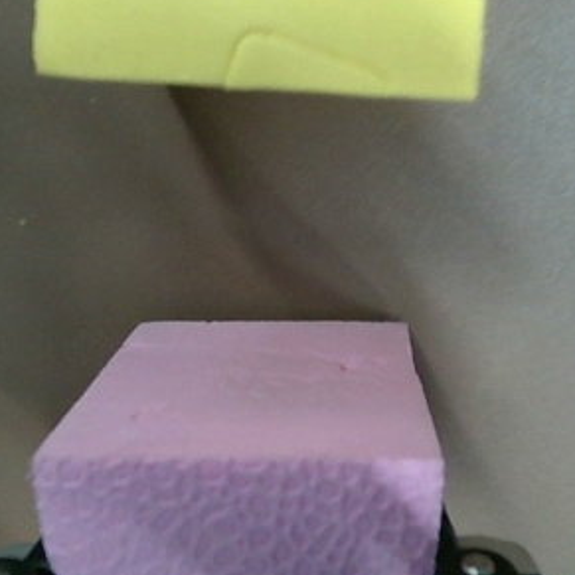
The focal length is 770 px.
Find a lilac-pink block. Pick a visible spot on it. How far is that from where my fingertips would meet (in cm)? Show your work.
Where the fingertips would meet: pixel (262, 491), depth: about 16.4 cm
Lilac-pink block: pixel (240, 487), depth: about 10.9 cm
Forward = object depth - fingertip depth = 10.9 - 16.4 = -5.5 cm
Right of the fingertips: about 0.0 cm
Down from the fingertips: about -2.0 cm
Straight-line distance = sqrt(forward^2 + right^2 + down^2) = sqrt((-5.5)^2 + 0.0^2 + (-2.0)^2) = 5.9 cm
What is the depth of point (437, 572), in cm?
11.2
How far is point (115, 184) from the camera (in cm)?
17.0
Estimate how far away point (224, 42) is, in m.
0.10
